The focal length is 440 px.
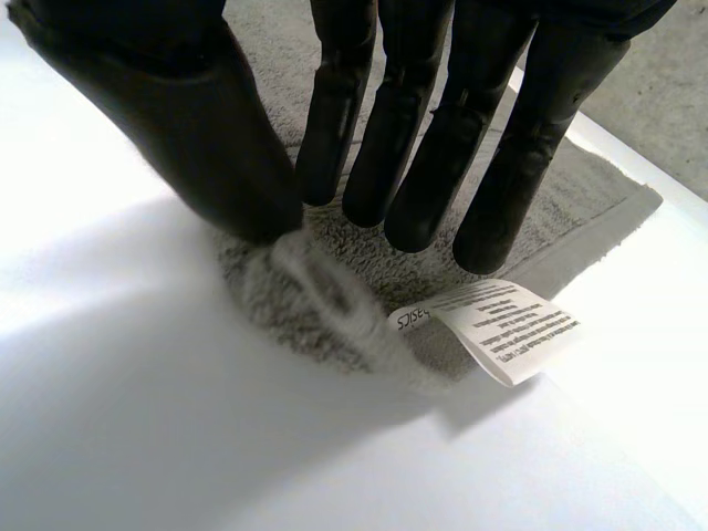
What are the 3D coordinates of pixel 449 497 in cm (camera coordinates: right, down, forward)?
(2.3, 5.5, 10.1)

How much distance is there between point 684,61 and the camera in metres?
0.512

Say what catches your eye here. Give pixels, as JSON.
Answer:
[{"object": "towel", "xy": [332, 300]}, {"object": "white label", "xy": [498, 328]}]

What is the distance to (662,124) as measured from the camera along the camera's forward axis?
1.775 ft

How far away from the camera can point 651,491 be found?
0.129 metres

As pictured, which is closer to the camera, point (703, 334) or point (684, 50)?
point (703, 334)

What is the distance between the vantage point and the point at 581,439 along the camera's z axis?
0.130m

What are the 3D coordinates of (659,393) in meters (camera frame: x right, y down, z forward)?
(0.121, 0.051, 0.169)

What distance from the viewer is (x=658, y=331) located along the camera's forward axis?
8.00 inches

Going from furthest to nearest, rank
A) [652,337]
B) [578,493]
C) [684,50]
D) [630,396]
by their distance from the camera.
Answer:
[684,50] → [652,337] → [630,396] → [578,493]

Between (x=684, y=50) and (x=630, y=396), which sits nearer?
(x=630, y=396)

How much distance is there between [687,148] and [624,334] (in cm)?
48.5

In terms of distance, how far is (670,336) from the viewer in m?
0.205

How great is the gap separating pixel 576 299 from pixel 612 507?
9.4 centimetres

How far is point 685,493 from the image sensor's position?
0.443ft

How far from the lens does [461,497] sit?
102 mm

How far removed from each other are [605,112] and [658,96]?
0.059 m

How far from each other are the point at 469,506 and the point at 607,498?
4.8 cm
